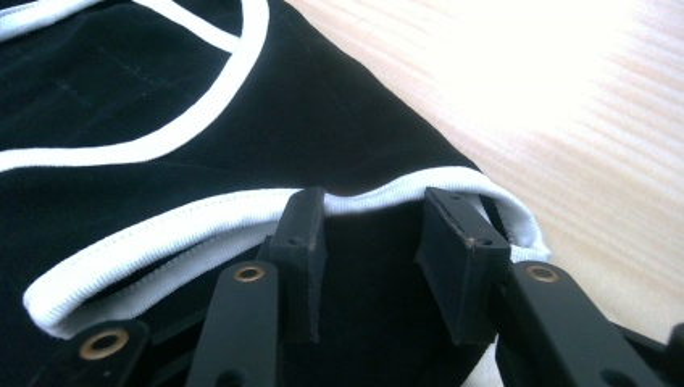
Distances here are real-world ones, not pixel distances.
direct distance pixel column 620, row 228–pixel column 631, row 65 ... 83 millimeters
depth reading for pixel column 326, row 92 ... 138 millimeters
pixel column 307, row 195 z-depth ... 93 millimeters
pixel column 487, row 87 vs pixel column 620, row 228 nearer ... Pixel column 620, row 228
pixel column 446, row 195 z-depth ... 94 millimeters
lens-to-pixel column 310, row 129 distance ... 129 millimeters
pixel column 631, row 65 camera distance ... 153 millimeters
3D distance between pixel column 307, row 195 and pixel column 310, row 129 ... 43 millimeters
